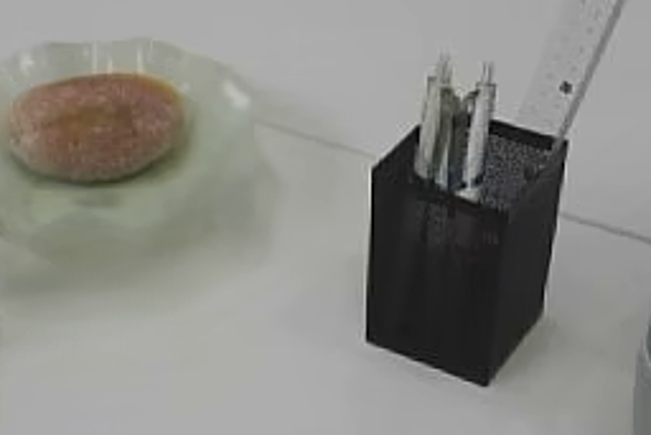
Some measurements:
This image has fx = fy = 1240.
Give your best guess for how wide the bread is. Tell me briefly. In reality, the bread is 6.8 cm wide.
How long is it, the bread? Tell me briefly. End to end, the bread spans about 11.1 cm.
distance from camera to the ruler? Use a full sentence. The image puts the ruler at a depth of 58.5 cm.
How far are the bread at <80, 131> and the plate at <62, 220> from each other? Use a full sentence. distance from the bread at <80, 131> to the plate at <62, 220> is roughly 6.1 cm
